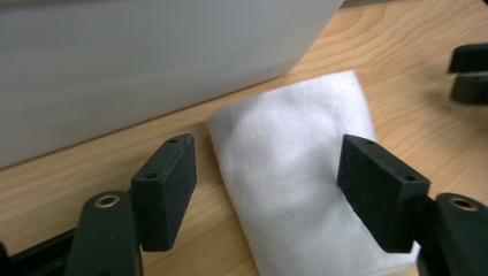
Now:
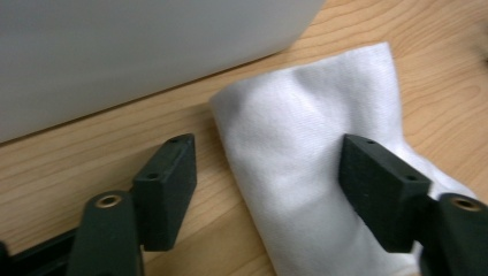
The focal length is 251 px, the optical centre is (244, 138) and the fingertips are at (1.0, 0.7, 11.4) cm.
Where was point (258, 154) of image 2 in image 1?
[246, 167]
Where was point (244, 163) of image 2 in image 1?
[236, 174]
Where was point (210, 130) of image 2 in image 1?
[206, 147]
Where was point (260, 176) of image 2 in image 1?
[248, 186]
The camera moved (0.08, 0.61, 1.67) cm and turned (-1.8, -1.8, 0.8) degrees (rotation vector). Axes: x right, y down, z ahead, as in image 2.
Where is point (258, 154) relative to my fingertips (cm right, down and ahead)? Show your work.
In image 1: (246, 167)
Lens distortion: small
Corrected for the turn = (246, 167) rotated by (1.8, 1.8, -0.8) degrees = (254, 159)
Parallax in y = 159 − 154 = 5 px, too small to triangulate
Depth ≈ 12.0 cm
Right of the camera = (x − centre x) × depth / focal length = (258 − 244) × 12.0 / 251 = 0.7 cm
Down from the camera = (y − centre y) × depth / focal length = (154 − 138) × 12.0 / 251 = 0.8 cm
From the fingertips = (right, down, depth) − fingertips = (0.7, 0.8, 12.0) − (1.0, 0.7, 11.4) = (-0.3, 0.1, 0.6) cm
Would the fingertips close on that exact spot? maybe
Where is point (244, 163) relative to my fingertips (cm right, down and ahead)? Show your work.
In image 1: (236, 174)
Lens distortion: small
Corrected for the turn = (236, 174) rotated by (1.8, 1.8, -0.8) degrees = (244, 166)
Parallax in y = 166 − 163 = 3 px, too small to triangulate
Depth ≈ 11.8 cm
Right of the camera = (x − centre x) × depth / focal length = (244 − 244) × 11.8 / 251 = 0.0 cm
Down from the camera = (y − centre y) × depth / focal length = (163 − 138) × 11.8 / 251 = 1.2 cm
From the fingertips = (right, down, depth) − fingertips = (0.0, 1.2, 11.8) − (1.0, 0.7, 11.4) = (-1.0, 0.5, 0.4) cm
Would the fingertips close on that exact spot? yes
